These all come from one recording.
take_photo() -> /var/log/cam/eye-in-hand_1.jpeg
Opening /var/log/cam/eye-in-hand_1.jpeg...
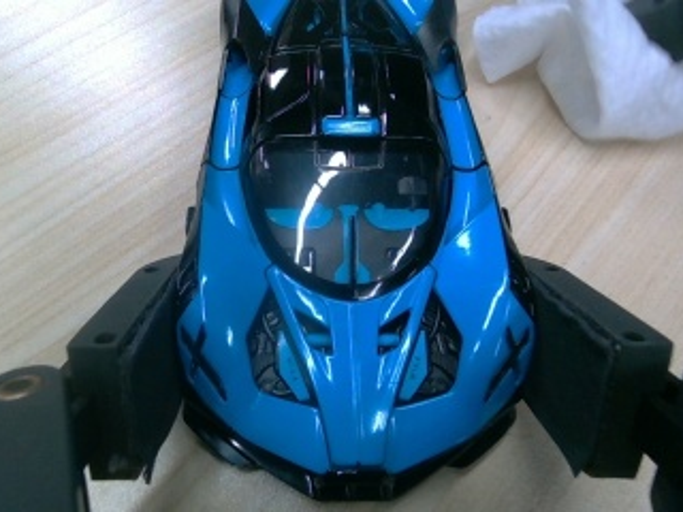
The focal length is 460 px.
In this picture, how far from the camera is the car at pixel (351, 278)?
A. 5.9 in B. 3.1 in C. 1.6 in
B
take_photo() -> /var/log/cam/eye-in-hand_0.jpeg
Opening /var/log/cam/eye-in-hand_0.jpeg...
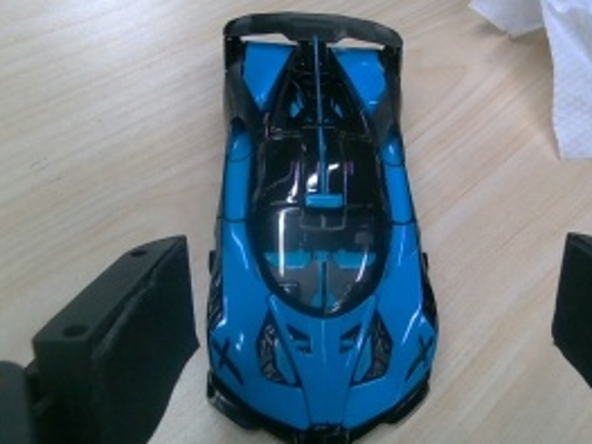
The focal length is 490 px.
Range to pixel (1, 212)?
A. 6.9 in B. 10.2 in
A
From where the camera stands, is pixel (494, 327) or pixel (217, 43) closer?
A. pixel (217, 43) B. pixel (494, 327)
B
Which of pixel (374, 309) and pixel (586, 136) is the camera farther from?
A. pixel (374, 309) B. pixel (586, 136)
B
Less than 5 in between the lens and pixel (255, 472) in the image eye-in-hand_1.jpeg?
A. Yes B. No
A
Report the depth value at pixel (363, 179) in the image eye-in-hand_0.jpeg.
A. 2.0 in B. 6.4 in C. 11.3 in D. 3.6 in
B
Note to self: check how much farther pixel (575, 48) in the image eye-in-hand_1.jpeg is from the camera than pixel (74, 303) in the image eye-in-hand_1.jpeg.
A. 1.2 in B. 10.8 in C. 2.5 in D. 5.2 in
A
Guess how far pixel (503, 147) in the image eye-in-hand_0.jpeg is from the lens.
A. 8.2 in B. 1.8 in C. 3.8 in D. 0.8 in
A
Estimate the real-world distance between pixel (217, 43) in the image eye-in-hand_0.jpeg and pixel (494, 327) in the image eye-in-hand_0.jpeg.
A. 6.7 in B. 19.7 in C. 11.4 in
A
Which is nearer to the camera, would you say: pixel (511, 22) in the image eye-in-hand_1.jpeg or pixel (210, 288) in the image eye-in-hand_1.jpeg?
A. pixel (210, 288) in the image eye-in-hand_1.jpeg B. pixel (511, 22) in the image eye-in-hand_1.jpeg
A
